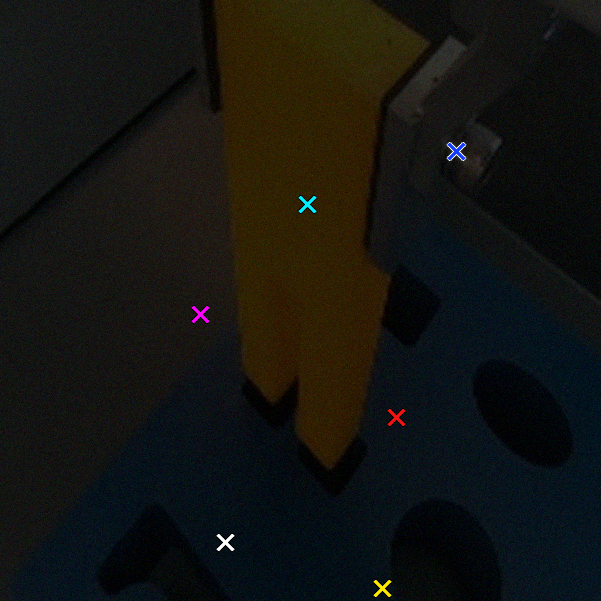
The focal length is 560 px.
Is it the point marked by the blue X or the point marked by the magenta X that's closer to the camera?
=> The point marked by the blue X
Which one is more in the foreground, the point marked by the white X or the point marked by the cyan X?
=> The point marked by the cyan X
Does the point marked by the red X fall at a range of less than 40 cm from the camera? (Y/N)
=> Y
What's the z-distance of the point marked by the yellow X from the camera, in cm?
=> 21.5 cm
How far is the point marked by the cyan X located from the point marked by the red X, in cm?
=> 12.3 cm
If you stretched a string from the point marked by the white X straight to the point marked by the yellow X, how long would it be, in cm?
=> 6.2 cm
